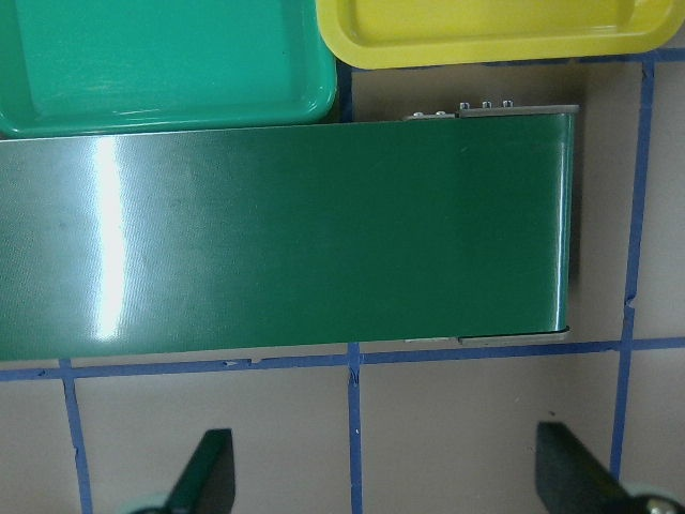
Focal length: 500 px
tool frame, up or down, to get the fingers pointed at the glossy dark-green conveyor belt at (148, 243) The gripper should go up.
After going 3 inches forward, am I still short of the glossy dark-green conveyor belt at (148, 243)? yep
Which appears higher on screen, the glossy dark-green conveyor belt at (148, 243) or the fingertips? The glossy dark-green conveyor belt at (148, 243) is higher in the photo.
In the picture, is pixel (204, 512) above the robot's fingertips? Nope.
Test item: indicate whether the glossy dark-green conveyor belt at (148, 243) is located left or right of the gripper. Left, as far as I can tell.
